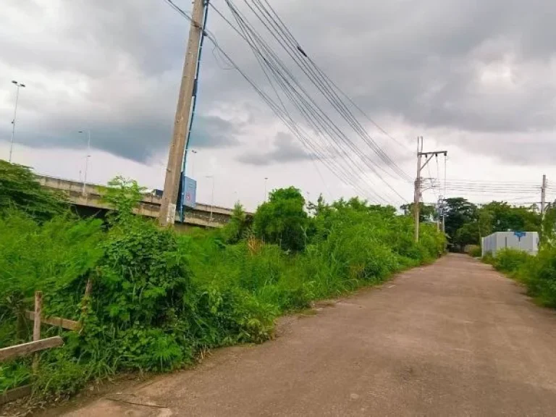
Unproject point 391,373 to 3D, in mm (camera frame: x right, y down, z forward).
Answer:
(1359, 1985, 5293)

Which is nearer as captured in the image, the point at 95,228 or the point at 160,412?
the point at 160,412

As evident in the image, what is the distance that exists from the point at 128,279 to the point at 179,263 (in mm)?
620

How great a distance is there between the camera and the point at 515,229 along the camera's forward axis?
7194cm

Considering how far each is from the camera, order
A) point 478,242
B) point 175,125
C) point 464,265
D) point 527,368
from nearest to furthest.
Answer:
point 527,368, point 175,125, point 464,265, point 478,242

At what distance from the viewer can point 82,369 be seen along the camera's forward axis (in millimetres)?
4574

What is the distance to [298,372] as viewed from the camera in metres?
5.25

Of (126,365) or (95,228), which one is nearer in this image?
(126,365)

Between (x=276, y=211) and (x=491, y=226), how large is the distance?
72833mm

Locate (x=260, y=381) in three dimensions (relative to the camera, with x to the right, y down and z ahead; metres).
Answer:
(-0.20, 1.93, 4.93)

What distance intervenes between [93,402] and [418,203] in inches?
1411

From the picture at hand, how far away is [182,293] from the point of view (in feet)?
18.3

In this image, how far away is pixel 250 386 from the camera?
187 inches

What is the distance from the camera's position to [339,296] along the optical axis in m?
12.1

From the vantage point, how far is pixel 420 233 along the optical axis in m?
42.6

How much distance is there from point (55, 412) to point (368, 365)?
3.56 meters

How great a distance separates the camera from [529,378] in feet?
17.9

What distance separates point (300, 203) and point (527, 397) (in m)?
11.5

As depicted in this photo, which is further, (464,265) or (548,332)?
(464,265)

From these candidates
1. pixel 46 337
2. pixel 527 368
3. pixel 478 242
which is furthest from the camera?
pixel 478 242

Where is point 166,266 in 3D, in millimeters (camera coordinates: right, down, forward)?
(-1350, 708, 5359)

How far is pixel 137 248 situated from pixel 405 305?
302 inches

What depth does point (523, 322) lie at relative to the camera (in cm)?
960
